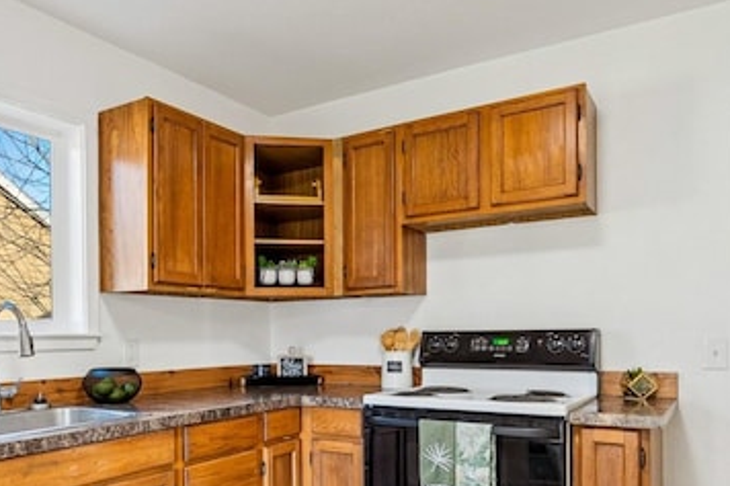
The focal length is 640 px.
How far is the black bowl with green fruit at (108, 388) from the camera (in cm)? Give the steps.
Edge pixels: (82, 386), (142, 386)
Real size ≈ 24.7 cm
Size in pixels = 142 − 82 = 60 px
Distance from the camera = focal length × real size ÷ size in pixels = 640 × 24.7 ÷ 60 = 263.5 cm
